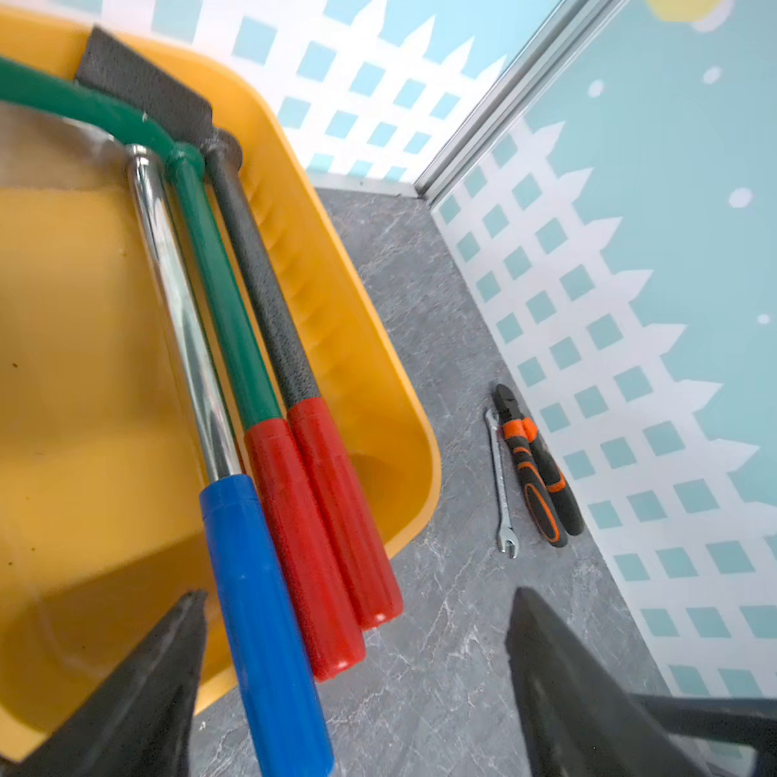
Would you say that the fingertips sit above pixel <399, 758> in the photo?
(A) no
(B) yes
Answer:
B
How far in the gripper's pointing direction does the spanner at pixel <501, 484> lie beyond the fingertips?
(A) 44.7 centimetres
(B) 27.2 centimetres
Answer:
B
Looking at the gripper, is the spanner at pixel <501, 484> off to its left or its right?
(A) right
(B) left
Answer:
A
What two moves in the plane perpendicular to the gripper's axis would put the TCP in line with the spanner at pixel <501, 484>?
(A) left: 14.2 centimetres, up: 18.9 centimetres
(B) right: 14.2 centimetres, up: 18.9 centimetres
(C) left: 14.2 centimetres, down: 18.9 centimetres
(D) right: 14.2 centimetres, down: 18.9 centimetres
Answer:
D
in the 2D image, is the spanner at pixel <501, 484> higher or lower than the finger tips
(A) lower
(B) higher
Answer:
B
